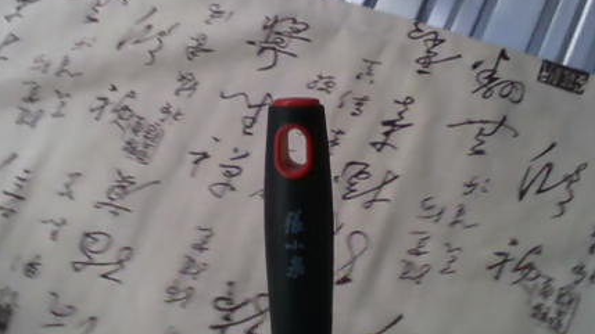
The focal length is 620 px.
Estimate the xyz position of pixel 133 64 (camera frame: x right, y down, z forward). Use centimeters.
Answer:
(-12.1, -7.6, 47.1)

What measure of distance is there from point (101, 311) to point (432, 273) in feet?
0.75

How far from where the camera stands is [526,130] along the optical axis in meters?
0.42

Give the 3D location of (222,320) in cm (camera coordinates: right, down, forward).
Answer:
(-5.1, 10.5, 42.4)

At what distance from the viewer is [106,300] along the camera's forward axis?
0.44m

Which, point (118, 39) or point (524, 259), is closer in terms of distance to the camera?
point (524, 259)

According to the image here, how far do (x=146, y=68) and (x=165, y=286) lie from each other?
0.528 ft

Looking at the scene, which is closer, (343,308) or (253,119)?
(343,308)

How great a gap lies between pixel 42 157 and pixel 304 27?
0.22 m

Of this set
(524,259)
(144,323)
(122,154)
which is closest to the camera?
(524,259)

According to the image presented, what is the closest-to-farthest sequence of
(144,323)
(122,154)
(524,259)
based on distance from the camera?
(524,259) < (144,323) < (122,154)

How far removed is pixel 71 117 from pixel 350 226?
224mm

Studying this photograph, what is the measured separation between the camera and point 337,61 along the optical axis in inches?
17.85

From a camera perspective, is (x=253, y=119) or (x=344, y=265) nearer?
(x=344, y=265)

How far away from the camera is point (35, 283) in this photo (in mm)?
449

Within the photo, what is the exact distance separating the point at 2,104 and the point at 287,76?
0.709ft

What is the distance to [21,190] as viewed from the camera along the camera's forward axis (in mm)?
466

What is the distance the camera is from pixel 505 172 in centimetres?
41.9

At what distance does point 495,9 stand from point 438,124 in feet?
0.31

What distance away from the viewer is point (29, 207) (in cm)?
46.2

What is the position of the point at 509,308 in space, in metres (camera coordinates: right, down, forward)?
(0.137, 0.091, 0.399)

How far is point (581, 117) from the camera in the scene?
419 mm

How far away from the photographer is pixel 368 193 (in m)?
0.43
